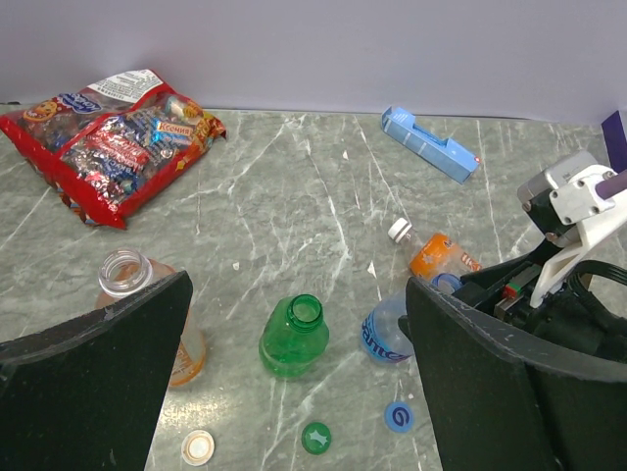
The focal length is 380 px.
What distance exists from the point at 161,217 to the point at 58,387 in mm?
449

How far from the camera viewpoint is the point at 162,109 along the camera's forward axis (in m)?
0.515

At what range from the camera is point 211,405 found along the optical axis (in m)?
0.398

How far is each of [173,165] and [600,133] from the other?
807 millimetres

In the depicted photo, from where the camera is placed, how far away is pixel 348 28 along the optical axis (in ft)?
1.738

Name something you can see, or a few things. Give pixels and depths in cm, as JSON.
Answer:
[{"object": "orange bottle", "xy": [125, 278], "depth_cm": 23.6}, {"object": "white cap", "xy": [198, 448], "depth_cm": 37.5}, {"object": "candy bag", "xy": [113, 137], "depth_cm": 47.0}, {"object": "green bottle", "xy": [294, 340], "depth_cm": 31.7}, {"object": "blue box", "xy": [428, 142], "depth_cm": 60.7}, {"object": "green cap", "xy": [315, 439], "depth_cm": 38.9}]

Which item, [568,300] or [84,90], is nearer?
[568,300]

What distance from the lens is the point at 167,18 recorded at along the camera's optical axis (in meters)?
0.481

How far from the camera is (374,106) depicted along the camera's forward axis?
0.664 metres

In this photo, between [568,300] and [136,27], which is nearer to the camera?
[568,300]

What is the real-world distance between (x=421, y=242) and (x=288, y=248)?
0.630 ft

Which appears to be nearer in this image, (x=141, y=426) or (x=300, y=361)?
(x=141, y=426)

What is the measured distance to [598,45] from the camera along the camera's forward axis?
0.608 meters

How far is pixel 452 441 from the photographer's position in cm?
9.9

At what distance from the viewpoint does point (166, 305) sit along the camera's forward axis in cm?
12.6

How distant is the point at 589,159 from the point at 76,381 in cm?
24.0

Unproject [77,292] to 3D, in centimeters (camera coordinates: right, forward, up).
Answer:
(-26.5, 43.0, -6.2)

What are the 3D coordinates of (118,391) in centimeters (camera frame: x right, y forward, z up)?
(-4.9, 9.6, -3.9)
